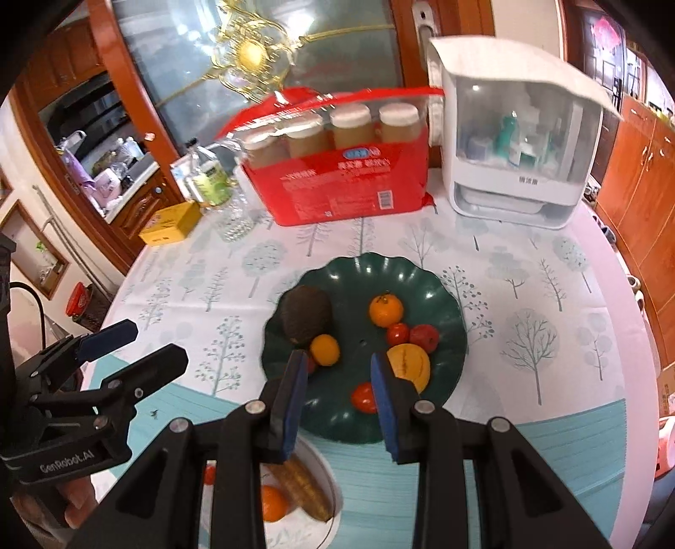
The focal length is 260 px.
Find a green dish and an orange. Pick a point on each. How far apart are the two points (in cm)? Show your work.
Green dish: pixel (352, 281), depth ≈ 35.0 cm
Orange: pixel (385, 311), depth ≈ 28.8 cm
Gap in the image plane ≈ 5.0 cm
Depth gap = 35.0 - 28.8 = 6.2 cm
Total distance = √(gap in the image plane² + depth gap²) = √(5.0² + 6.2²) = 8.0 cm
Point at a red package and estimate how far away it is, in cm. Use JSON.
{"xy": [294, 155], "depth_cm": 33.1}
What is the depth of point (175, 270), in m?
0.482
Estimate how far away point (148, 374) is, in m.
0.095
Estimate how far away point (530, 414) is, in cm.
20.8
